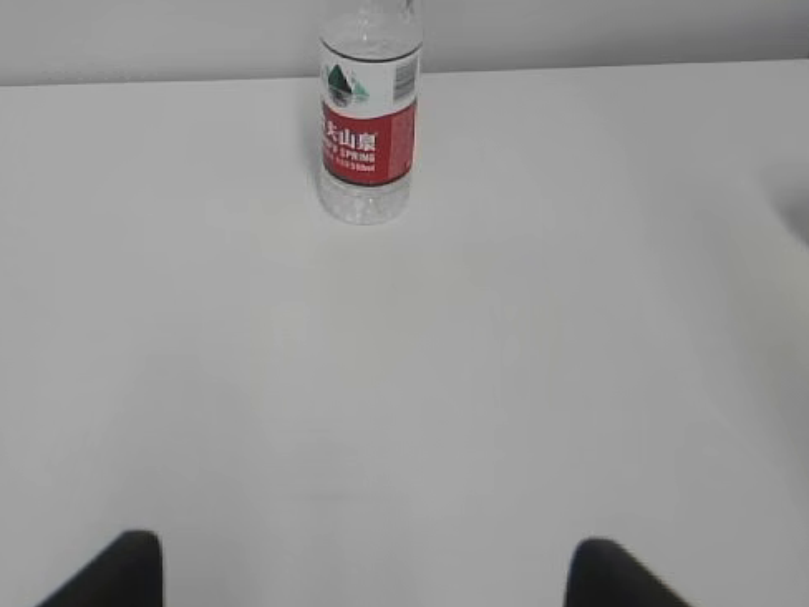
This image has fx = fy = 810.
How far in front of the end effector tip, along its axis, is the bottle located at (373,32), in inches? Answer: approx. 15.7 inches
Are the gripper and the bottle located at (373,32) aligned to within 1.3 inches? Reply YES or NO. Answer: NO
